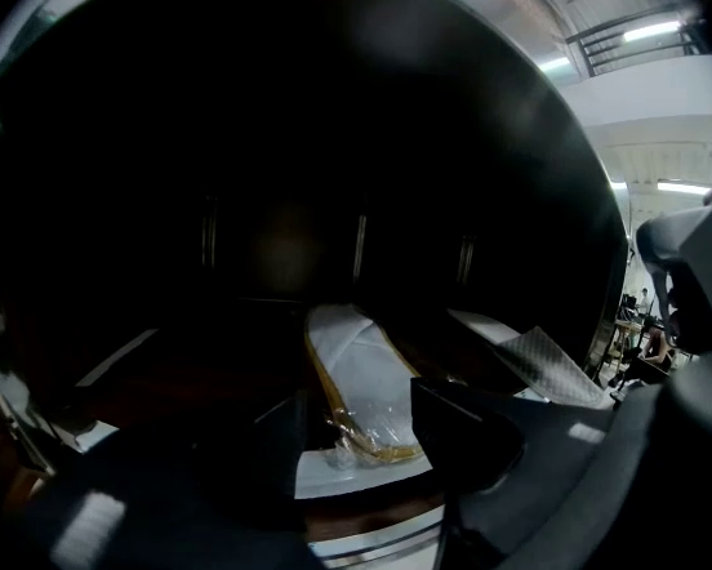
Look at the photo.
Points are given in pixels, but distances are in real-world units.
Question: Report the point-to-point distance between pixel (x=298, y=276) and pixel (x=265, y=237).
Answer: 119 millimetres

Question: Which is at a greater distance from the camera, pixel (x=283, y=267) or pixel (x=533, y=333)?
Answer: Pixel (x=283, y=267)

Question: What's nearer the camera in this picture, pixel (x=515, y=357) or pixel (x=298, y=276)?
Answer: Pixel (x=515, y=357)

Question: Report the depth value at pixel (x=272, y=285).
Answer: 437 millimetres

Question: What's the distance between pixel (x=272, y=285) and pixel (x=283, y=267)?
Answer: 49 millimetres

